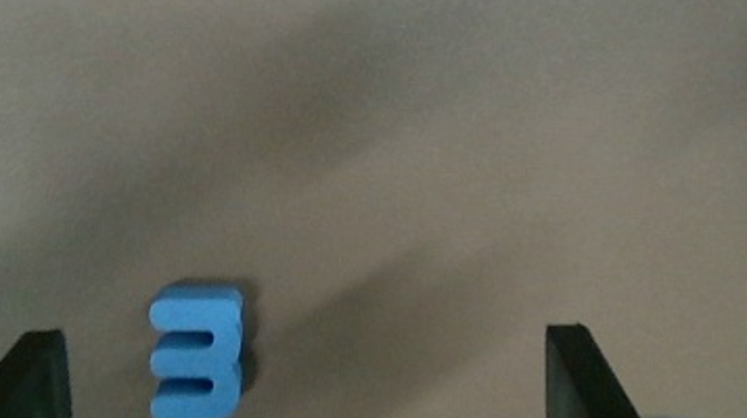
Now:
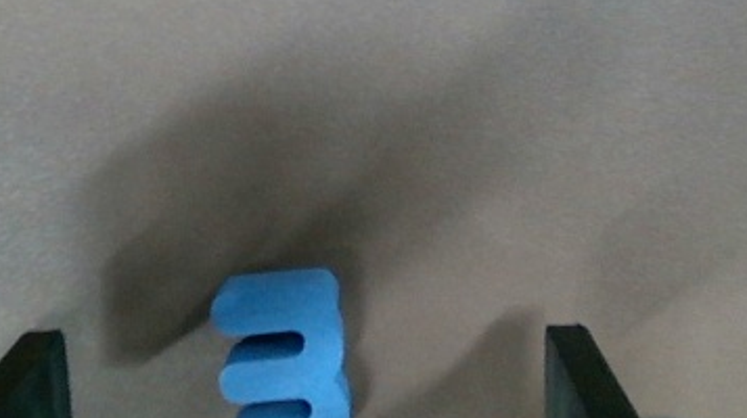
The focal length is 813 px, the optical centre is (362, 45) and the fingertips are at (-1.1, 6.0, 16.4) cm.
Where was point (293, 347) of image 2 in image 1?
[205, 342]
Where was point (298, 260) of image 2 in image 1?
[216, 281]
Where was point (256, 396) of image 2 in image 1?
[174, 373]
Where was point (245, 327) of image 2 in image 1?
[172, 324]
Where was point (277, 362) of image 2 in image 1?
[192, 352]
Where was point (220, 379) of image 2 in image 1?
[150, 359]
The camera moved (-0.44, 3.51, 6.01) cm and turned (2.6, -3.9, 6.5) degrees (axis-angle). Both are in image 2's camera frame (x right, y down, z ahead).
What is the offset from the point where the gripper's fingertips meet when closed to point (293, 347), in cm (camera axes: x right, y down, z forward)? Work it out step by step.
Match in image 1: (205, 342)
Lens distortion: small
Corrected for the turn = (205, 342) rotated by (-2.6, 3.9, -6.5) degrees = (296, 394)
Shift in y = 394 − 347 = 47 px
Pixels from centre = 394 − 45 = 349 px
Depth = (focal length × move down − pixels from centre × move ahead) / shift = (813 × 3.51 − 349 × 6.01) / 47 = (2853.63 − 2097.49) / 47 = 756.14 / 47 = 16.1 cm
Right of the camera = (x − centre x) × depth / focal length = (293 − 362) × 16.1 / 813 = -1.4 cm
Down from the camera = (y − centre y) × depth / focal length = (347 − 45) × 16.1 / 813 = 6.0 cm
From the fingertips = (right, down, depth) − fingertips = (-1.4, 6.0, 16.1) − (-1.1, 6.0, 16.4) = (-0.3, 0.0, -0.3) cm
Between the fingers? yes
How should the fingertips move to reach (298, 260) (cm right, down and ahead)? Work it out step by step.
Match in image 1: (216, 281)
Lens distortion: small
Corrected for the turn = (216, 281) rotated by (-2.6, 3.9, -6.5) degrees = (300, 331)
Shift in y = 331 − 260 = 71 px
Pixels from centre = 331 − 45 = 286 px
Depth = (focal length × move down − pixels from centre × move ahead) / shift = (813 × 3.51 − 286 × 6.01) / 71 = (2853.63 − 1718.86) / 71 = 1134.77 / 71 = 16.0 cm
Right of the camera = (x − centre x) × depth / focal length = (298 − 362) × 16.0 / 813 = -1.3 cm
Down from the camera = (y − centre y) × depth / focal length = (260 − 45) × 16.0 / 813 = 4.2 cm
From the fingertips = (right, down, depth) − fingertips = (-1.3, 4.2, 16.0) − (-1.1, 6.0, 16.4) = (-0.2, -1.8, -0.4) cm
Between the fingers? maybe
